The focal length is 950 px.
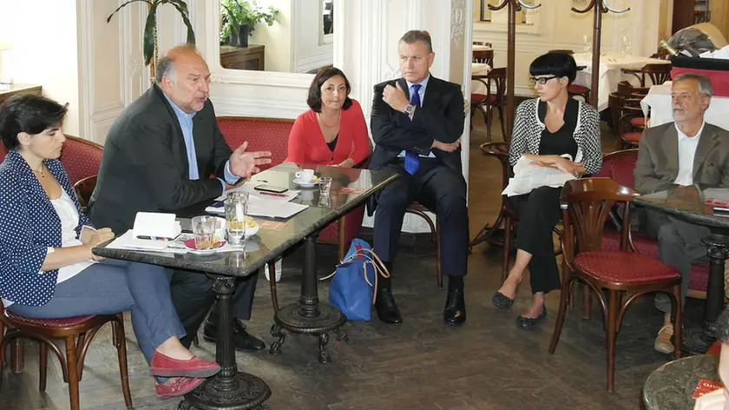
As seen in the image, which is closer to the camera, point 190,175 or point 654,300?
point 190,175

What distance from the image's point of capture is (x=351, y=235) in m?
5.71

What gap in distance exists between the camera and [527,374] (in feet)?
14.8

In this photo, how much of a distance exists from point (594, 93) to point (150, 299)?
3.81 meters

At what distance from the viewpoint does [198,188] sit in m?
4.04

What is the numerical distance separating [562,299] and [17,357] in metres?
2.66

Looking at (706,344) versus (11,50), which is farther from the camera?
(11,50)

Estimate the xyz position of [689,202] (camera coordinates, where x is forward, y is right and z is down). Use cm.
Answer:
(440, 151, -1)

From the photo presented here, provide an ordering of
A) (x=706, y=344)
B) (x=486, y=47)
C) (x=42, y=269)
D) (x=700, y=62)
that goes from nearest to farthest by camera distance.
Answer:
(x=42, y=269)
(x=706, y=344)
(x=700, y=62)
(x=486, y=47)

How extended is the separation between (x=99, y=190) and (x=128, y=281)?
0.54 metres

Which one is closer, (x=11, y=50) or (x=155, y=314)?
(x=155, y=314)

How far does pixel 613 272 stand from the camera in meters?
4.44

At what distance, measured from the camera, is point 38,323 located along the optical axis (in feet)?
12.4

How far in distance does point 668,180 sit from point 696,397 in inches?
129

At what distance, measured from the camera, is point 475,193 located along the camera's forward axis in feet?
26.9

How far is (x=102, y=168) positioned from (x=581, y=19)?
34.8 feet

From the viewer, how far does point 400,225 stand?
5.37 m

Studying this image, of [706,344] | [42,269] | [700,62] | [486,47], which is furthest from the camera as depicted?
[486,47]

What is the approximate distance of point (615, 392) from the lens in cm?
435

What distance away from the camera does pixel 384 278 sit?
5.29m

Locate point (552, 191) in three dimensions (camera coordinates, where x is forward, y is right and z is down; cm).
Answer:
(523, 104, -7)

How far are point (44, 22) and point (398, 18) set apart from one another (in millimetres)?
2305

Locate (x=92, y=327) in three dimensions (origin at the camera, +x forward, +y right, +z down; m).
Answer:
(3.85, -1.11, 0.50)
